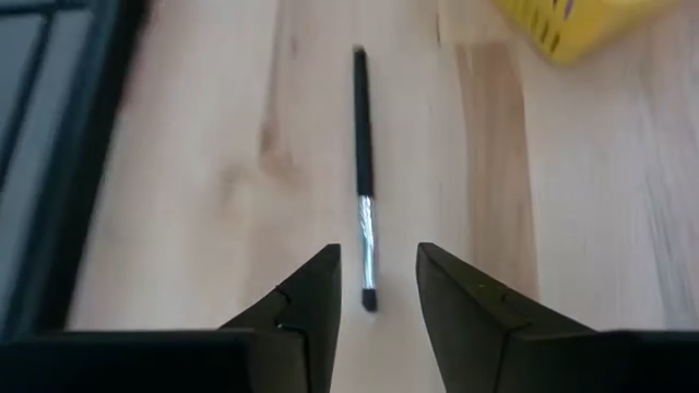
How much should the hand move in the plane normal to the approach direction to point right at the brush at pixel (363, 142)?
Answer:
Left by 0.005m, up by 0.023m
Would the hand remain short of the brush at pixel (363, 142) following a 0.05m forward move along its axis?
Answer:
Yes
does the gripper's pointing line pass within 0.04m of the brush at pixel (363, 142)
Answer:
Yes
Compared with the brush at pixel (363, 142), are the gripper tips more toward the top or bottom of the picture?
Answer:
Bottom
